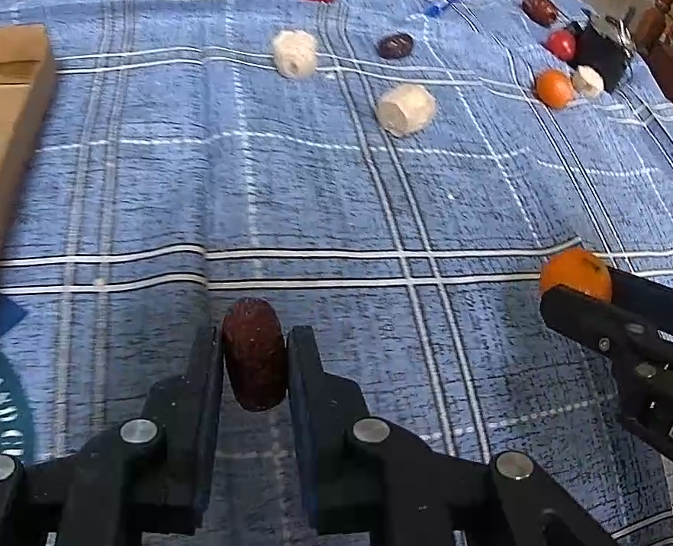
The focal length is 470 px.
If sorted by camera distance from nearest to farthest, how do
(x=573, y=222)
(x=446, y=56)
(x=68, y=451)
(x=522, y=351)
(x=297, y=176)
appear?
1. (x=68, y=451)
2. (x=522, y=351)
3. (x=297, y=176)
4. (x=573, y=222)
5. (x=446, y=56)

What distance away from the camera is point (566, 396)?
0.663 ft

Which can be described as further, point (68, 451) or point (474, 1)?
point (474, 1)

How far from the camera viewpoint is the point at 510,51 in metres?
0.36

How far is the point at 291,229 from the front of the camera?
0.21 metres

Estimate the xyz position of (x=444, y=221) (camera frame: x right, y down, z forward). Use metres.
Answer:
(0.057, -0.026, 0.240)

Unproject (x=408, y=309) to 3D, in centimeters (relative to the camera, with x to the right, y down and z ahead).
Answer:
(3.2, 1.7, 20.8)

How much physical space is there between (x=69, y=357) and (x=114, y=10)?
24.1cm

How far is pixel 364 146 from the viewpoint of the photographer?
0.843 feet

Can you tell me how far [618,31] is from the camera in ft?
1.14

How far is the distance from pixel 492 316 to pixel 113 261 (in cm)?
17.5

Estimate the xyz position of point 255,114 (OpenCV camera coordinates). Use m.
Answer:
(-0.043, -0.087, 0.244)

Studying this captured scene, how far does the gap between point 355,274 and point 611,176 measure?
230 millimetres

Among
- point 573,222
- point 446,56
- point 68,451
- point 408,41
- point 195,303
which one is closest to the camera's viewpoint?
point 68,451

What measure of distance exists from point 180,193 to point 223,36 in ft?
0.47

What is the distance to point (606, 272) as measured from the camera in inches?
7.09

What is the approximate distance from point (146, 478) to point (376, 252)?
16.6cm

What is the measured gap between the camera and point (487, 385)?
19.7 cm

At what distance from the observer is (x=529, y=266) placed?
0.24 m

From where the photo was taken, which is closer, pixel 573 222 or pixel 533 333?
pixel 533 333

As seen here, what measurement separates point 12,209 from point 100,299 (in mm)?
66

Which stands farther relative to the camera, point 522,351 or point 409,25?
point 409,25

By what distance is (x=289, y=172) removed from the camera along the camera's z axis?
0.23m
